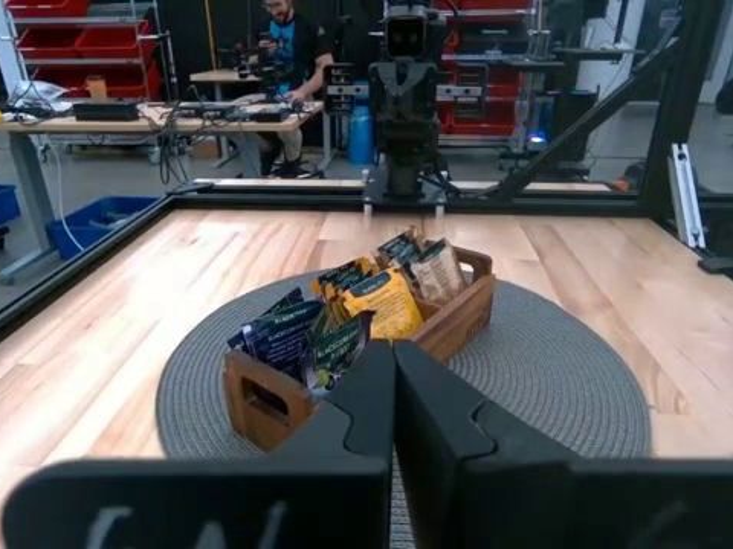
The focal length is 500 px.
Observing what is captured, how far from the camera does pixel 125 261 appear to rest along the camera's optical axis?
0.589m

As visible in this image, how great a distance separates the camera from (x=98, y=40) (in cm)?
411.2

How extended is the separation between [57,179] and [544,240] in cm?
348.1

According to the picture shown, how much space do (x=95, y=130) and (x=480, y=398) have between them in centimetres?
231.2

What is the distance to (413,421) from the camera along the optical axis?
0.084 metres

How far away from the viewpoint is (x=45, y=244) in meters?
2.643

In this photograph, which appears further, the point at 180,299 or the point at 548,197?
the point at 548,197

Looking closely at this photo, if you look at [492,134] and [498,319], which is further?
[492,134]

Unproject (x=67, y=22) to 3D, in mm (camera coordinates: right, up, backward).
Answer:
(-2510, 2123, -4033)

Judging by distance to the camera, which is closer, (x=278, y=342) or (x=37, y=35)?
(x=278, y=342)

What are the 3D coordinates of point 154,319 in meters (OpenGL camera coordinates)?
(-0.205, -0.044, -0.470)

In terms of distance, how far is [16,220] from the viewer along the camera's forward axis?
308.1cm

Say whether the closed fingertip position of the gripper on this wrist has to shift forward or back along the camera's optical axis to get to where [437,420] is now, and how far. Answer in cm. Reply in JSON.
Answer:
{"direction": "back", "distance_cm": 4.0}

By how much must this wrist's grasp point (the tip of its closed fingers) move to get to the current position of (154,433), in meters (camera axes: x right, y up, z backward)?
(-0.151, -0.090, -0.222)

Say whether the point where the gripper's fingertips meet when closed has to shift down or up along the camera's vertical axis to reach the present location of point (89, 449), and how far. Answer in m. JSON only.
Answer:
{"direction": "down", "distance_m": 0.096}

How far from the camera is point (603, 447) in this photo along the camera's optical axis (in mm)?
325

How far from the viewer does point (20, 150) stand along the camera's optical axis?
244.4cm

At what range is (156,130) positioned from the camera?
1950 millimetres

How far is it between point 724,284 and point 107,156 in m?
4.486

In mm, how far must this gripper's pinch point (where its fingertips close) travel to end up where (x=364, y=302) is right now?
254

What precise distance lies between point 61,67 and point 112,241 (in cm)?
453.3

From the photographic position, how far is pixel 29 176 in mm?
2527

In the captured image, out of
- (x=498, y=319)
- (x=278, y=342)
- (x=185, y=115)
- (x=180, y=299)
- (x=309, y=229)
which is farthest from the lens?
(x=185, y=115)

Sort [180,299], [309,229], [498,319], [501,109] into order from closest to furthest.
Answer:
[498,319], [180,299], [309,229], [501,109]

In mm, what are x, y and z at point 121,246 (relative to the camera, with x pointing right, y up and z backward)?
(-318, 37, -626)

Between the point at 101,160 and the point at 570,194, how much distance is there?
409.6 centimetres
